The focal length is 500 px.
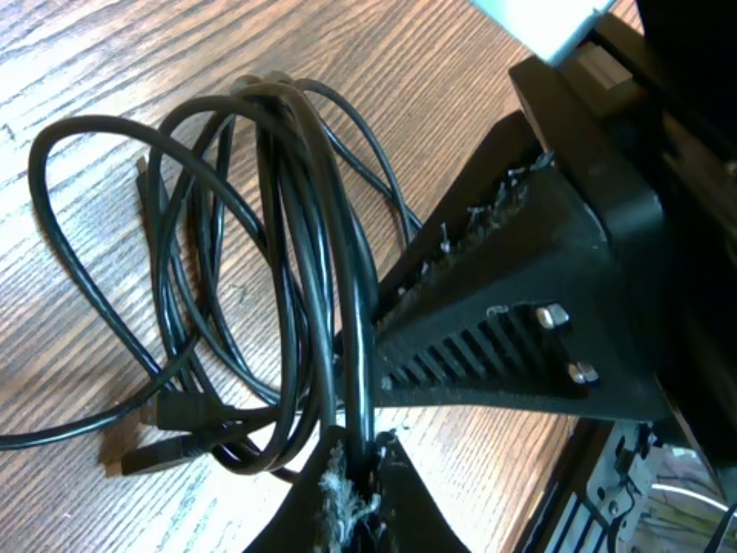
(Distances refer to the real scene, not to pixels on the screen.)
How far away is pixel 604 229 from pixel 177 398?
166 millimetres

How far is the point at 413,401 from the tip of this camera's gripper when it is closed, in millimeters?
43

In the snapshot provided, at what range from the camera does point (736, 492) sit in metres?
0.09

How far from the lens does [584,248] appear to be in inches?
3.34

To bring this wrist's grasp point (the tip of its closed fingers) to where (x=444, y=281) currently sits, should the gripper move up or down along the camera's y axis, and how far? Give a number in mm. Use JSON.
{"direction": "up", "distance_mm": 33}

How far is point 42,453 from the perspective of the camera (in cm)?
17.9

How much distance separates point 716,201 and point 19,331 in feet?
0.68

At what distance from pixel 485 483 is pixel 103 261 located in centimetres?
24.6

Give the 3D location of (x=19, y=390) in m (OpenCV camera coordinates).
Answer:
(-0.124, 0.041, 0.176)

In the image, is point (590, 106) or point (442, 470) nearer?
point (590, 106)

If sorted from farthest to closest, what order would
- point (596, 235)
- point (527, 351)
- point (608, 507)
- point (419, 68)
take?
point (608, 507) > point (419, 68) > point (527, 351) > point (596, 235)

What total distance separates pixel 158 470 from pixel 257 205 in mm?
118

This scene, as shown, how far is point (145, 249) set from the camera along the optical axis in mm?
200

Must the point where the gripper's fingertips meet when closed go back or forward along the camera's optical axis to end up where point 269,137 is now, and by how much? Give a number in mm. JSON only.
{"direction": "forward", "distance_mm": 21}

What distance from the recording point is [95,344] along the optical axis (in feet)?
0.62

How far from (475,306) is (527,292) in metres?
0.01

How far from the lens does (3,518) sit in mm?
173

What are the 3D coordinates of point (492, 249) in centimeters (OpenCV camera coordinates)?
(2.4, -0.5, 9.8)

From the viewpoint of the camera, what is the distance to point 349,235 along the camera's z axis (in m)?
0.09

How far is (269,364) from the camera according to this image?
229 millimetres

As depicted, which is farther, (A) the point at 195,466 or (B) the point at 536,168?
(A) the point at 195,466

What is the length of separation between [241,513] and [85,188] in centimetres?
15.1

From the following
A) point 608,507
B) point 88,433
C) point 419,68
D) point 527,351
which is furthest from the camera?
point 608,507

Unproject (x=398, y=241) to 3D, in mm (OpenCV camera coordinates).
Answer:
(16, -19, 271)

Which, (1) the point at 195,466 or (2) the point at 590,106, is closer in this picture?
(2) the point at 590,106

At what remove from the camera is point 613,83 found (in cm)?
10.1

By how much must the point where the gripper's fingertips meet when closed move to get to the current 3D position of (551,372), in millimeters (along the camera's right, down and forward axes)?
(45, -11, 24)
